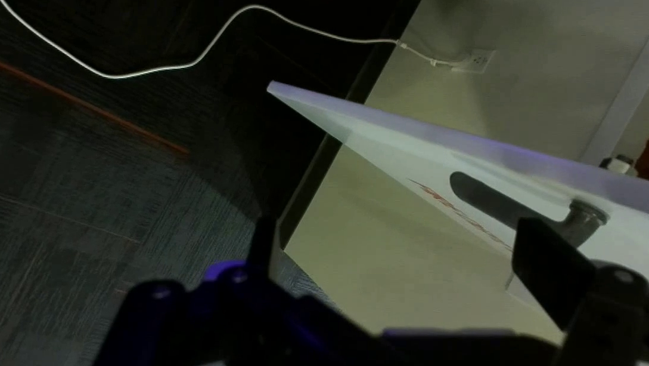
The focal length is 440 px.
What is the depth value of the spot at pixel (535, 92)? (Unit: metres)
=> About 1.03 m.
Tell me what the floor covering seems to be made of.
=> It seems to be made of textured carpet.
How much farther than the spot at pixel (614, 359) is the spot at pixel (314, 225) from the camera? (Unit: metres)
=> About 1.43 m.
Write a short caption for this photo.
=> Tilted view of a door and its lever handle
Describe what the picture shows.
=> A tilted view shows a white door with a dark lever handle beside a pale wall, where a white cord runs from an outlet across a dark floor, with black gripper parts in the foreground.
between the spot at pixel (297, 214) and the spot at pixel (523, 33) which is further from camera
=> The spot at pixel (297, 214).
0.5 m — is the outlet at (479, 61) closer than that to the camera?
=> No.
